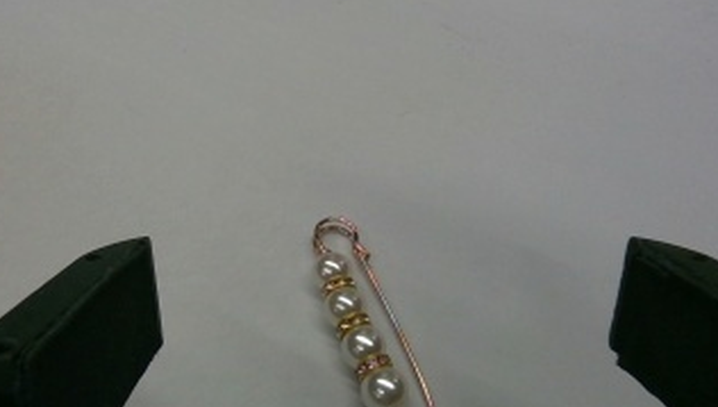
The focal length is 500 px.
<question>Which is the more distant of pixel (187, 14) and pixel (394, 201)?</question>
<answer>pixel (187, 14)</answer>
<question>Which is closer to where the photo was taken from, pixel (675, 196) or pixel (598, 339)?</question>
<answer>pixel (598, 339)</answer>
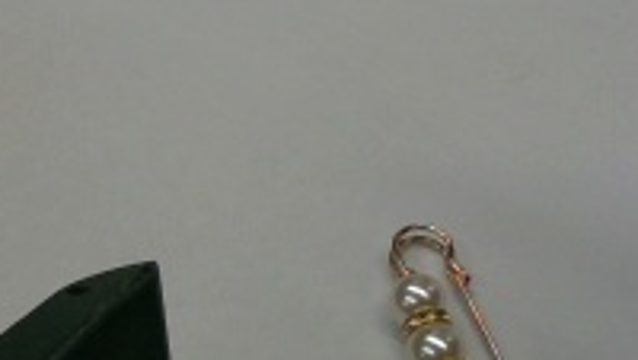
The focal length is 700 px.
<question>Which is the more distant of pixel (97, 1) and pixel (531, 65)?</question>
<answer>pixel (97, 1)</answer>
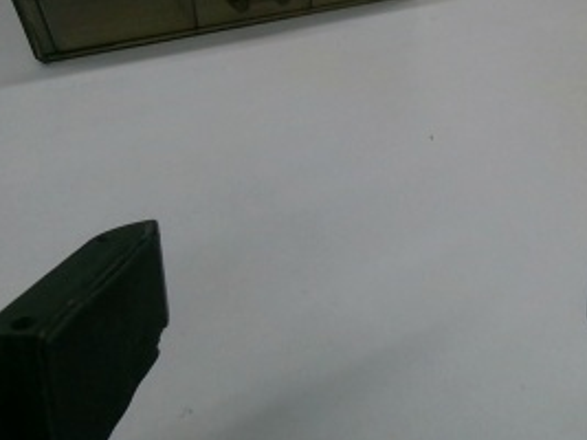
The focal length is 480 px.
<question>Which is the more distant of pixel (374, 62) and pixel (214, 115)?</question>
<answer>pixel (374, 62)</answer>
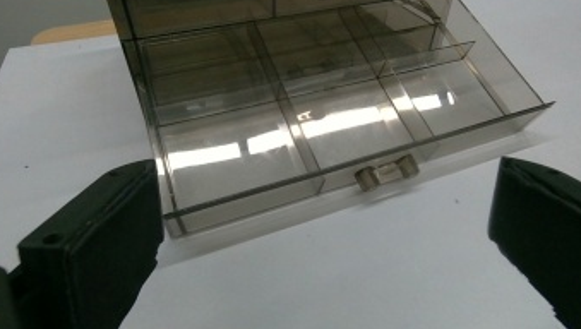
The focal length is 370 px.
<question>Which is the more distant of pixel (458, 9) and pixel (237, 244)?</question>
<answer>pixel (458, 9)</answer>
